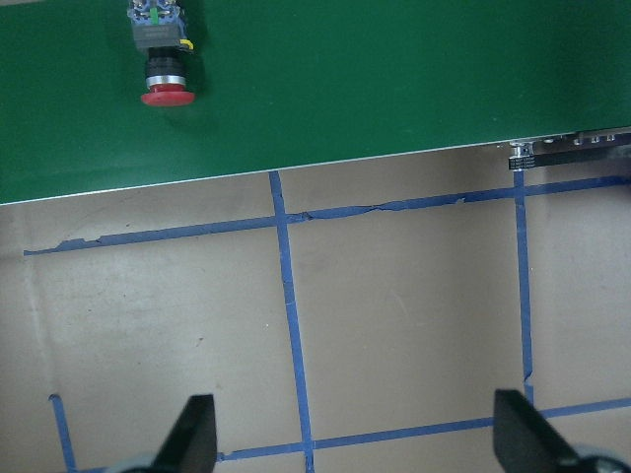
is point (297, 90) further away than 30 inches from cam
No
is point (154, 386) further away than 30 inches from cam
No
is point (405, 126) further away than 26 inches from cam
No
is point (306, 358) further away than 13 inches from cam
Yes
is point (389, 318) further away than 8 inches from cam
Yes
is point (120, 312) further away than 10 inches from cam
Yes
